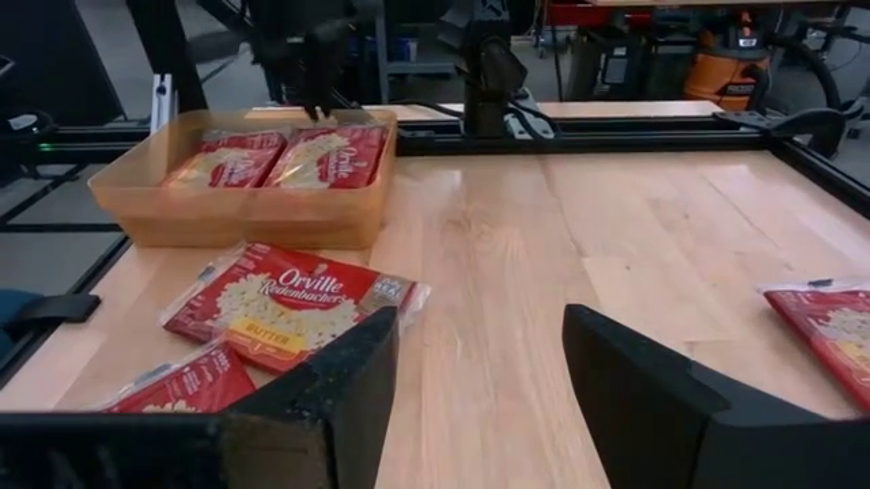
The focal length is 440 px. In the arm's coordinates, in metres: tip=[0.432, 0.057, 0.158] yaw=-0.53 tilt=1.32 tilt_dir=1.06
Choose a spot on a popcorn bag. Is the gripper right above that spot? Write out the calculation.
Popcorn bag: at (276, 298)
Going straight down, the gripper lands: below the picture
Gap right in the picture ≈ -0.141 m
Gap up in the picture ≈ 0.171 m
Picture right, in the arm's axes = (cos(yaw), sin(yaw)) = (cos(-0.53), sin(-0.53)) = (0.863, -0.506)
Picture up, in the arm's axes = (-sin(yaw), cos(yaw)) = (0.506, 0.863)
Move = gap right * picture right + gap up * picture up = -0.141 * (0.863, -0.506) + 0.171 * (0.506, 0.863) = (-0.035, 0.219) m
New position = tip + move = (0.432, 0.057) + (-0.035, 0.219) = (0.397, 0.276) m
Length of the move = sqrt((-0.035)^2 + 0.219^2) = 0.222 m
Lined up (within 0.02 m)? 0.222 >= 0.02, so no
